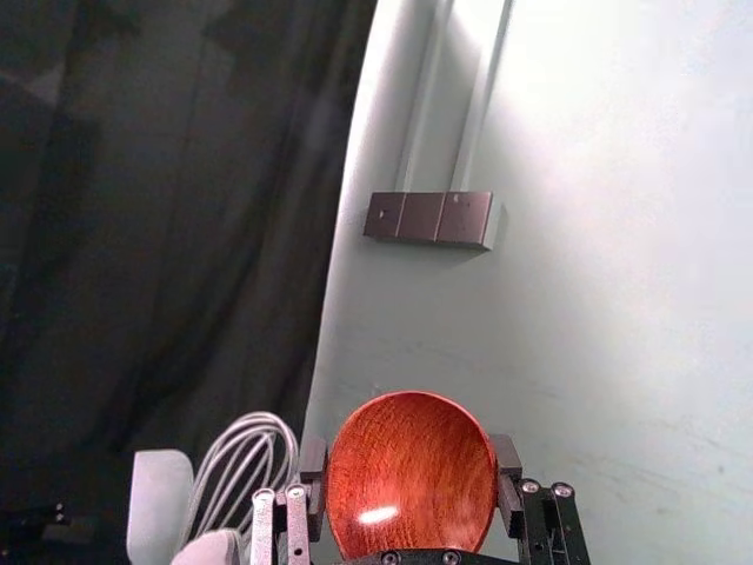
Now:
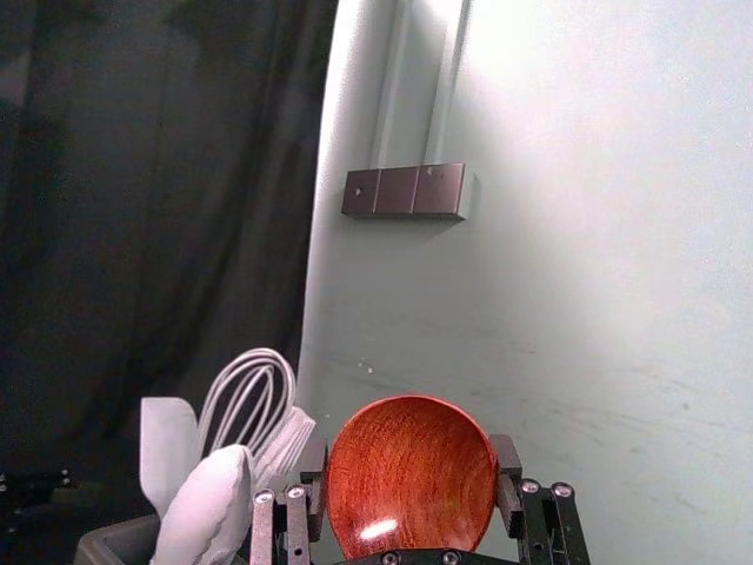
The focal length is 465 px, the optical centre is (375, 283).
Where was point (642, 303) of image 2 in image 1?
[677, 353]
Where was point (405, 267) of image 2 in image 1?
[425, 294]
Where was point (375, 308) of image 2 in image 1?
[393, 334]
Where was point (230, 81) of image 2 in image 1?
[259, 97]
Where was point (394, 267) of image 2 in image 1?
[415, 293]
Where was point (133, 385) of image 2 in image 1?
[143, 400]
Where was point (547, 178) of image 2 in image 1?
[580, 213]
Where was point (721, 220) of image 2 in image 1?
out of view
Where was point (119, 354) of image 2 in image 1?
[131, 366]
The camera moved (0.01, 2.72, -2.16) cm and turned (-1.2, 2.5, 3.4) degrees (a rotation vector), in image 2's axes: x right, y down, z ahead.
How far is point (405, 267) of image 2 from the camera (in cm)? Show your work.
In image 1: (425, 294)
Lens distortion: small
Without the rotation = (425, 294) rotated by (1.2, -2.5, -3.4) degrees = (405, 282)
Disparity in y = 282 - 267 = 15 px
Pixels from centre = 282 - 283 = -1 px
Depth = (focal length * move down - pixels from centre * move ahead) / disparity = (465 * 2.72 - (-1) * (-2.16)) / 15 = (1264.8 - 2.16) / 15 = 1262.64 / 15 = 84.2 cm
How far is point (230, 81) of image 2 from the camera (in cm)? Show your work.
In image 1: (259, 97)
Lens distortion: small
Without the rotation = (259, 97) rotated by (1.2, -2.5, -3.4) degrees = (225, 91)
Disparity in y = 91 - 81 = 10 px
Pixels from centre = 91 - 283 = -192 px
Depth = (focal length * move down - pixels from centre * move ahead) / disparity = (465 * 2.72 - (-192) * (-2.16)) / 10 = (1264.8 - 414.72) / 10 = 850.08 / 10 = 85.0 cm
